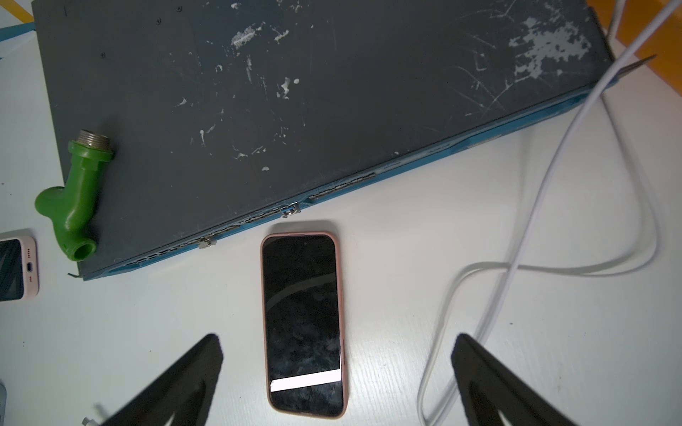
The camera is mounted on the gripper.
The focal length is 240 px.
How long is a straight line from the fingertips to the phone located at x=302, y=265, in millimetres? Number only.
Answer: 126
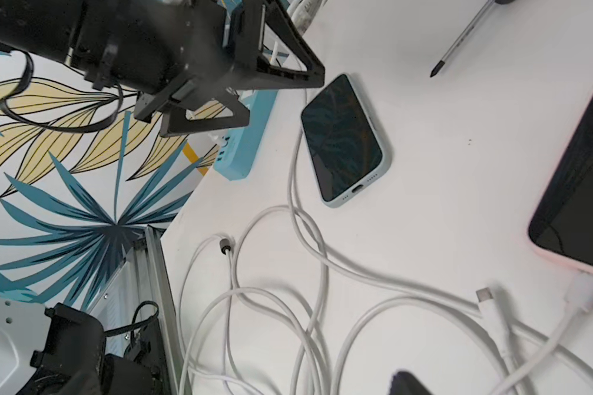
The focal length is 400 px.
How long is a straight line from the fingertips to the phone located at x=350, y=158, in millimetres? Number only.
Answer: 307
